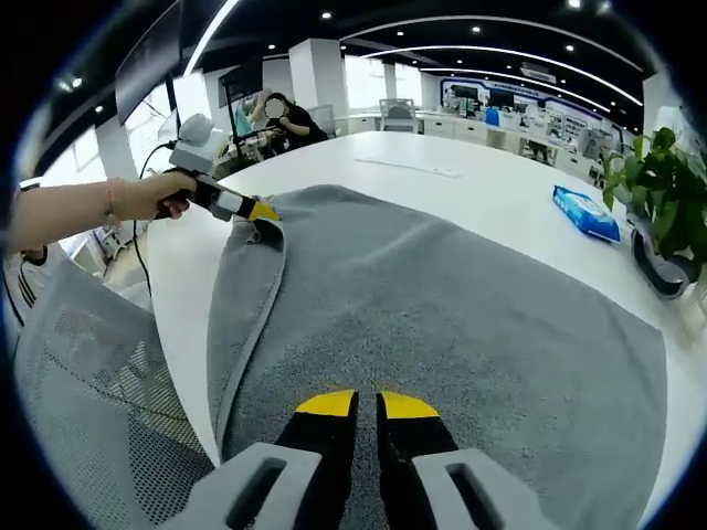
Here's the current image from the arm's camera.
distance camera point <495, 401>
121 millimetres.
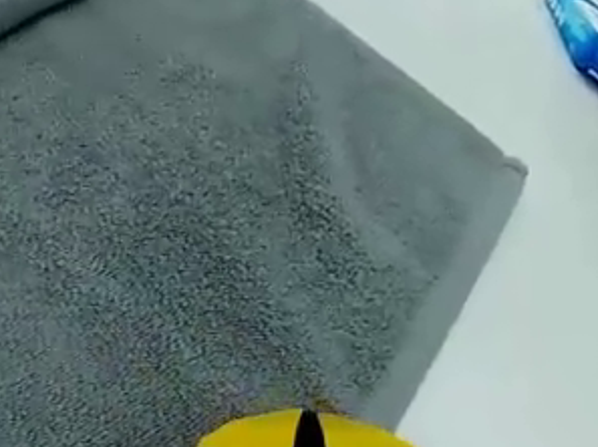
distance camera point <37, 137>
139 millimetres.
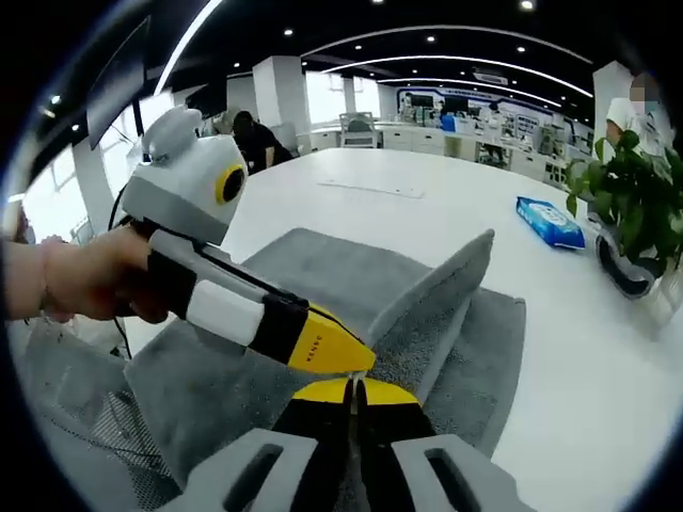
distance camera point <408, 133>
2157 millimetres.
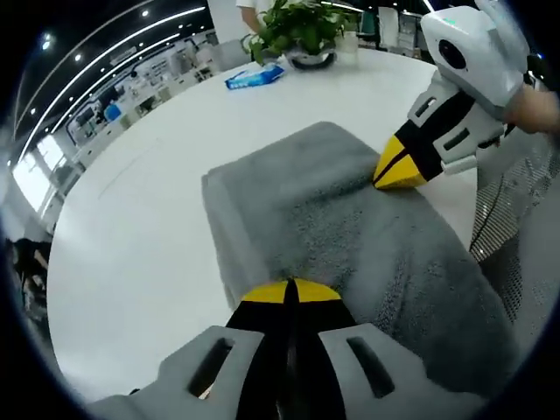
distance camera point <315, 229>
141 millimetres.
